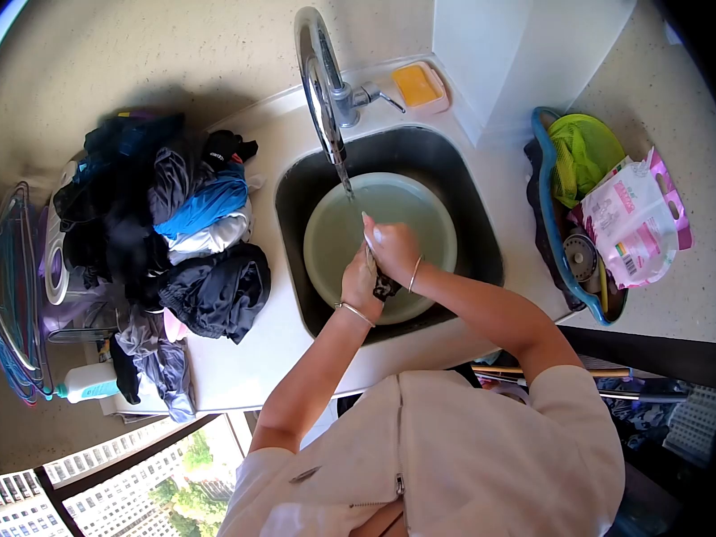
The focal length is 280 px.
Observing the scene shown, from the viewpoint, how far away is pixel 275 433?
30.2 cm

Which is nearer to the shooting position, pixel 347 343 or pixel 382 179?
pixel 347 343

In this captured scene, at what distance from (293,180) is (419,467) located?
1.896 feet

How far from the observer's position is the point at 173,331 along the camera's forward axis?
0.435m

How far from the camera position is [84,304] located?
0.404 meters

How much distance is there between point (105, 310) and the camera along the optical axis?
0.451 m

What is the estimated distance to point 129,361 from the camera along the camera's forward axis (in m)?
0.436

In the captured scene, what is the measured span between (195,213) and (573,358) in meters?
0.564

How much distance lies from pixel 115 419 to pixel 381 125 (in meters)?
1.024

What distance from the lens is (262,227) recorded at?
0.490 m

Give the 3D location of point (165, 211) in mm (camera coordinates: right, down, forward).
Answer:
(-290, -91, 338)

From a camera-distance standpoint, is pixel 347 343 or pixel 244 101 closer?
pixel 347 343

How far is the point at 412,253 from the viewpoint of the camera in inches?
15.00

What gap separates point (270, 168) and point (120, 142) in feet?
0.986

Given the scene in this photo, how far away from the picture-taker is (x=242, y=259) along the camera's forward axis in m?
0.413

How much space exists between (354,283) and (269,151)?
348mm

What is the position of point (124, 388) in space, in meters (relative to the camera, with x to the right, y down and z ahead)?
(-0.546, 0.285, 0.427)

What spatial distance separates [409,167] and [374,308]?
385 mm

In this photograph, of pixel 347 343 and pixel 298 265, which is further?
pixel 298 265

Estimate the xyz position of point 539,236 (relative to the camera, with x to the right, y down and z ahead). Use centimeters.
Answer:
(32.6, -5.8, 41.0)

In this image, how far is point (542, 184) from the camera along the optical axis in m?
0.348
